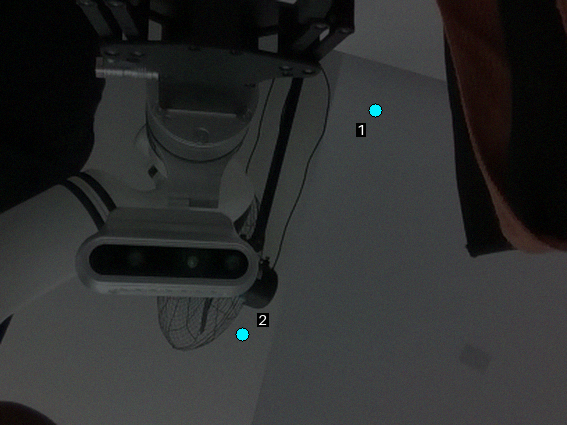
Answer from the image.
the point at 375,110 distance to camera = 0.85 metres
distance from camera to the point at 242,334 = 2.52 metres
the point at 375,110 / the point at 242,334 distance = 1.74 metres
